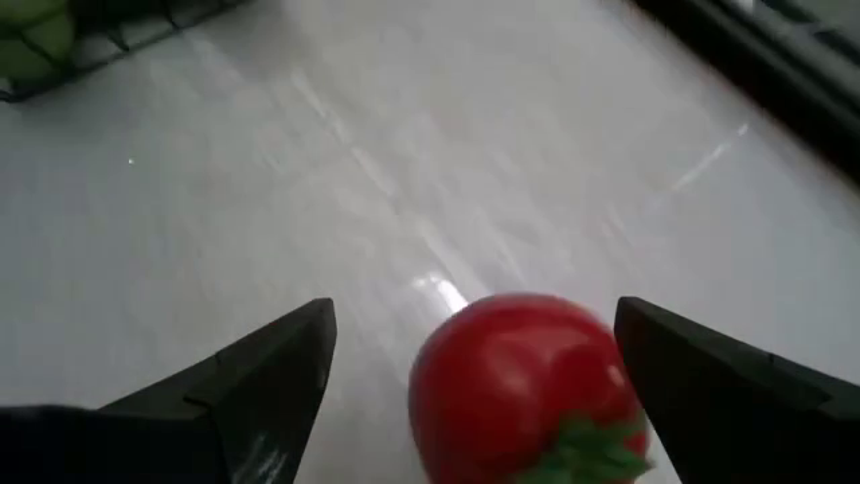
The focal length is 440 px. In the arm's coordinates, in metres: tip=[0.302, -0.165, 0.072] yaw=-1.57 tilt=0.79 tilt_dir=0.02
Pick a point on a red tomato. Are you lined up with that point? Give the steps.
Red tomato: pixel (518, 383)
Going straight down, the gripper lands at: (472, 338)
Offset right in the picture ≈ 0.012 m
Offset up in the picture ≈ -0.014 m
Picture right, in the arm's axes = (cos(yaw), sin(yaw)) = (cos(-1.57), sin(-1.57)) = (0.001, -1.000)
Picture up, in the arm's axes = (-sin(yaw), cos(yaw)) = (1.000, 0.001)
Move = offset right × picture right + offset up × picture up = 0.012 × (0.001, -1.000) + (-0.014) × (1.000, 0.001) = (-0.014, -0.012) m
Target = tip + move = (0.302, -0.165) + (-0.014, -0.012) = (0.288, -0.177) m
Length of the move = √((-0.014)² + (-0.012)²) = 0.018 m
Lined up (within 0.02 m)? 0.018 < 0.02, so yes
